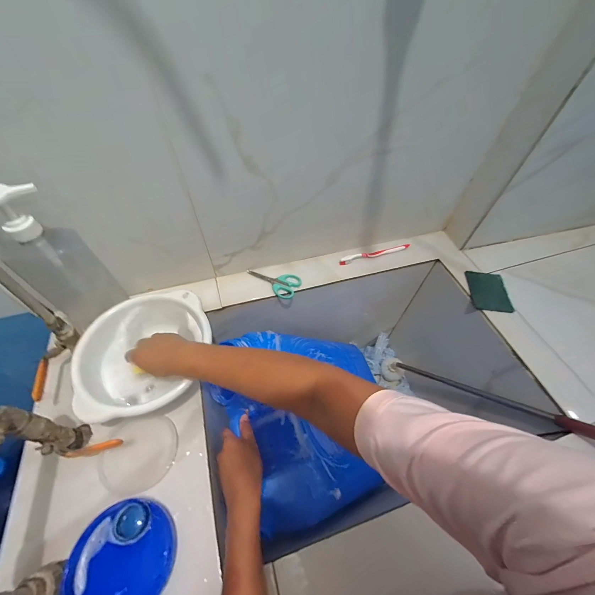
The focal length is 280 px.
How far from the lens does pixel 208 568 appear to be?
35.9 cm

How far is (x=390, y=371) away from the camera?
917 mm

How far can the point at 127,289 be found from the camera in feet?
1.898

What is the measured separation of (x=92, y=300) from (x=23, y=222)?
0.190 meters

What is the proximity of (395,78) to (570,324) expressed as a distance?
30.19 inches

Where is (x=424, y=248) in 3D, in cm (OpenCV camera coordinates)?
(33.2, -12.9, 72.5)

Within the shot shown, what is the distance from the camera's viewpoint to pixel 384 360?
96.1 cm

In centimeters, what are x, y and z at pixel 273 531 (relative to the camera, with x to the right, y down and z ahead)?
(-3.5, 33.7, 39.8)

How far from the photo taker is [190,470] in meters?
0.414

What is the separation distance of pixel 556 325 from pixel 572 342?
0.212ft

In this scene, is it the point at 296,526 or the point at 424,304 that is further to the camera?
the point at 424,304

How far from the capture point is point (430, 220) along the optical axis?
748 millimetres

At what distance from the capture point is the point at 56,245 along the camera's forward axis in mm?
406

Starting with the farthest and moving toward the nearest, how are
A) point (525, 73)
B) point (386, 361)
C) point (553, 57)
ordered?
point (386, 361)
point (525, 73)
point (553, 57)

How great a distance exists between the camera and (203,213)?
1.619 feet

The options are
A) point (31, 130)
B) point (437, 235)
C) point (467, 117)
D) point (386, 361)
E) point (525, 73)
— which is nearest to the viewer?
point (31, 130)

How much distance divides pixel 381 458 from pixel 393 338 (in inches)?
30.45

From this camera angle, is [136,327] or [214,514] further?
[136,327]

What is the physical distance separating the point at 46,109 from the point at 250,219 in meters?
0.299

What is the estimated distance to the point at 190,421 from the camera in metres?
0.455

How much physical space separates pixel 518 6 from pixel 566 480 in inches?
28.77

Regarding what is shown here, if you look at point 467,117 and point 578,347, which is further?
point 578,347

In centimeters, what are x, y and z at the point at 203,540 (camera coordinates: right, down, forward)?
(-12.7, 33.0, 37.4)
